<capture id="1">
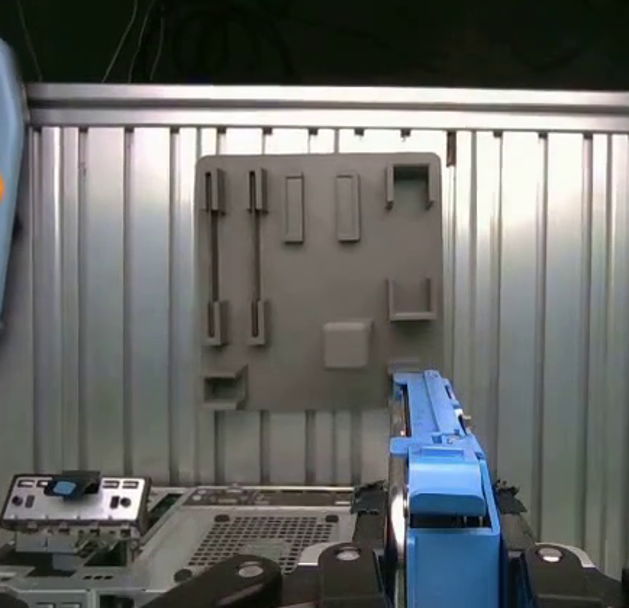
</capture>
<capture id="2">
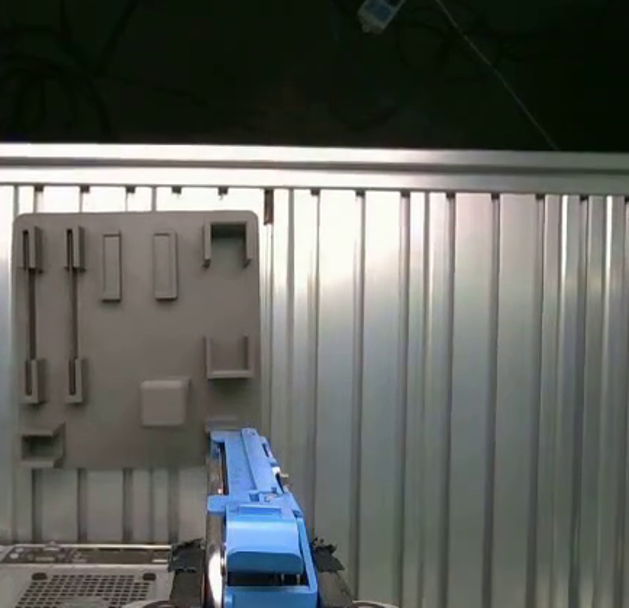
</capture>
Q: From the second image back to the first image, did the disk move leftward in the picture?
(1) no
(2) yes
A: 1
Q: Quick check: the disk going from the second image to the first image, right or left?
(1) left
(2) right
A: 2
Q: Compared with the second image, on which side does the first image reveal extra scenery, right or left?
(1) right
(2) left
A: 2
